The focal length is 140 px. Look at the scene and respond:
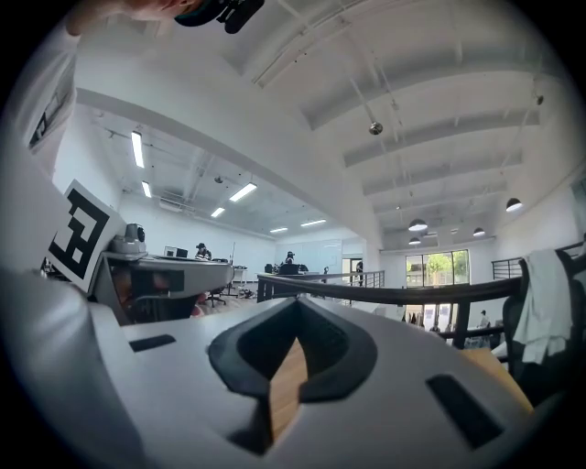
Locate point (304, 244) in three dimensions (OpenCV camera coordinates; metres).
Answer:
(0.294, 0.548, 5.636)

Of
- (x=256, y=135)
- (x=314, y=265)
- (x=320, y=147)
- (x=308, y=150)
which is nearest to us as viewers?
(x=256, y=135)

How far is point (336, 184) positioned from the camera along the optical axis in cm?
276.6

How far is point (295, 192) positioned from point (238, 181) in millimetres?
2879

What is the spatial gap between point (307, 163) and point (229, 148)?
48.72 inches

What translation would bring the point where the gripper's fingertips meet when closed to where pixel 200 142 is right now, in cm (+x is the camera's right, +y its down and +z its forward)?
(-91.8, -89.4, 91.6)

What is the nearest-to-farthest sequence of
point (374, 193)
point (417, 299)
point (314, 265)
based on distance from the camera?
point (417, 299)
point (374, 193)
point (314, 265)

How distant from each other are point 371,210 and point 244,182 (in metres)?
4.57

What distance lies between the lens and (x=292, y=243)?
19.200 ft

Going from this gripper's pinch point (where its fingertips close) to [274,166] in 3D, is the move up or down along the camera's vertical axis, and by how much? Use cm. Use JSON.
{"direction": "up", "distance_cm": 82.1}

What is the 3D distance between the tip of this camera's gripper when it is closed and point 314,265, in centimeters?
539.3

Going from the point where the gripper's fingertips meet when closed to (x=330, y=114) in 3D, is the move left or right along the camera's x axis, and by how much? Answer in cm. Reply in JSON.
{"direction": "right", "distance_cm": 57.8}

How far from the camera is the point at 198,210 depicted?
4648 mm

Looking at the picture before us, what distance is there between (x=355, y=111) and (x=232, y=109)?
2.10m

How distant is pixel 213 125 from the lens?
1003 millimetres

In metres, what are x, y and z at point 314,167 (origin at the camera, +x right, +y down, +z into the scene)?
(0.289, -1.069, 2.193)

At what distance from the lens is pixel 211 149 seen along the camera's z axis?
113.5 cm

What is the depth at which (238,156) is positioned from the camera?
125.8 centimetres

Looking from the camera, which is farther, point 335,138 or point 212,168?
point 212,168

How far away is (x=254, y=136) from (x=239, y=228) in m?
4.46

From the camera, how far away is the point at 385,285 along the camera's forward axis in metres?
5.41

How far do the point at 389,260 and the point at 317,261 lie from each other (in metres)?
3.39

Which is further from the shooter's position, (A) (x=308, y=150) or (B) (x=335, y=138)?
(B) (x=335, y=138)

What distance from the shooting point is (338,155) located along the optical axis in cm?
305.2

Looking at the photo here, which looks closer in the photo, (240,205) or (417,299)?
(417,299)

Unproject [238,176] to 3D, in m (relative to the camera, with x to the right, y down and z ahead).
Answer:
(-1.730, -1.604, 3.739)

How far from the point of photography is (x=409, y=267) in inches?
192.52
